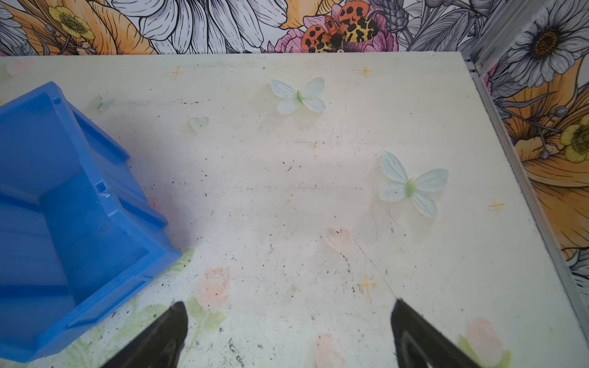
> Looking at this photo, is the spot at 118,260 or the spot at 223,39 farther from where the picture was taken?
The spot at 223,39
> Which lies at a shorter distance from the camera: the spot at 302,86 or the spot at 403,258?
The spot at 403,258
> Depth of the spot at 439,50 from the viewer?
45.2 cm
> The spot at 302,86 from the spot at 349,282, distance?
33.1 cm
> Could you work out the distance between the spot at 317,101 and the spot at 403,258?
28.2 cm
> the camera and the spot at 317,101 less than 66 cm apart?
Yes
> What's the depth to the spot at 349,282?
27.1 cm
